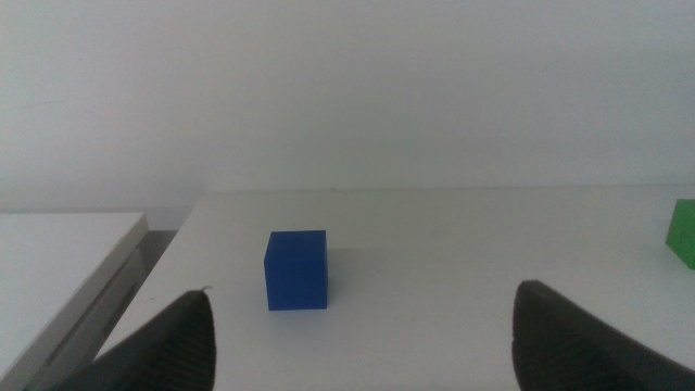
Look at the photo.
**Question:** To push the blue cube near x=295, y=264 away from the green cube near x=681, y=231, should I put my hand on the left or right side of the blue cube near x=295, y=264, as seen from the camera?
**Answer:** right

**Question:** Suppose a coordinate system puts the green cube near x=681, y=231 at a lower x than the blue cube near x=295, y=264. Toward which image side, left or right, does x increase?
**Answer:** left

